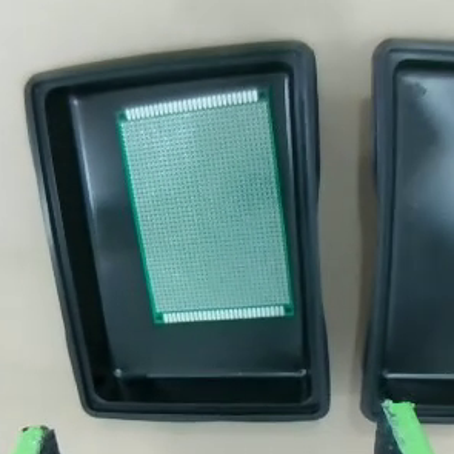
Prompt: Check the length of the green board at x=202, y=166. Report lengths in cm.
Response: 12.0

Prompt: To grasp the green board at x=202, y=166, what opening width is needed? Report lengths in cm.
Response: 7.7

